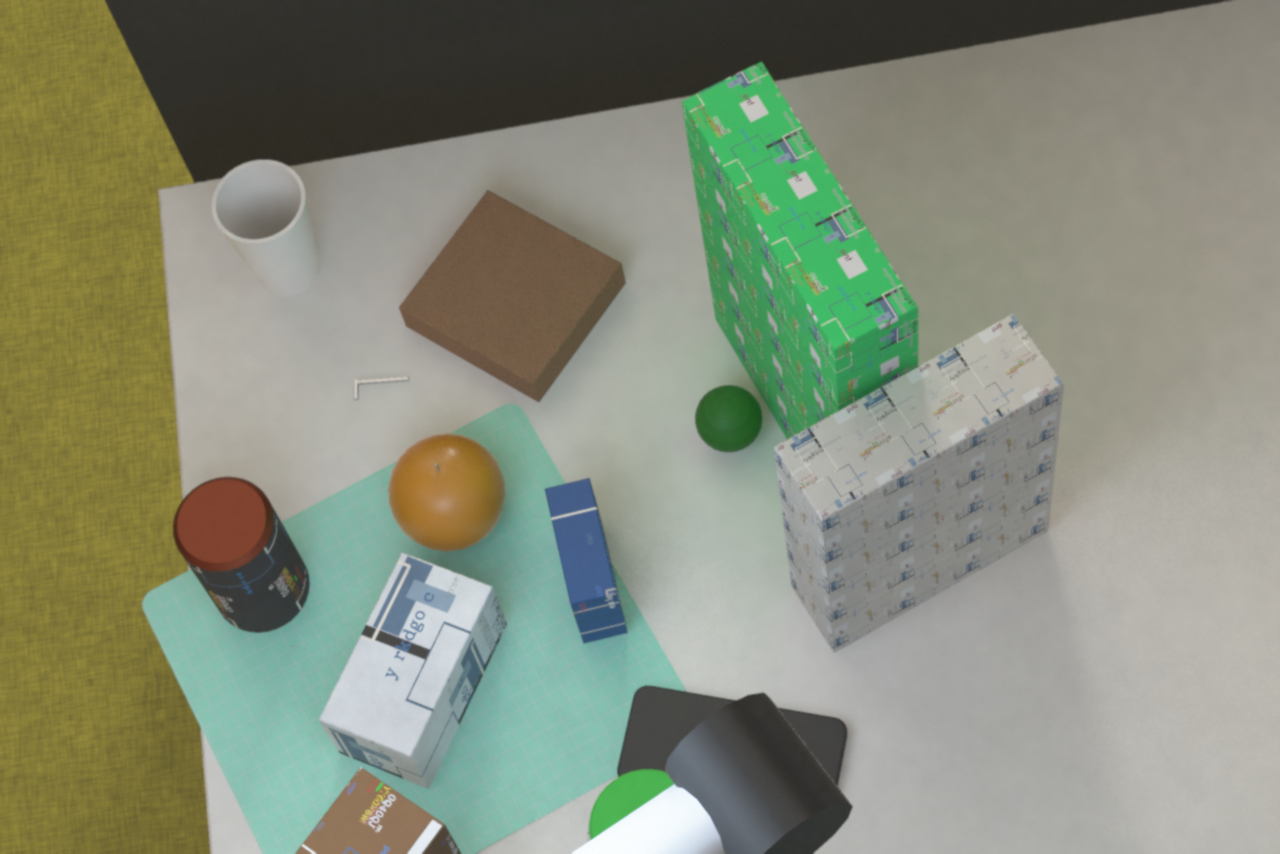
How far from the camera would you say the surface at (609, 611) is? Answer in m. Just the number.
1.77

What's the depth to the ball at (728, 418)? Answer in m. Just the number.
1.82

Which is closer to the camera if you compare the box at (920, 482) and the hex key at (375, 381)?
box

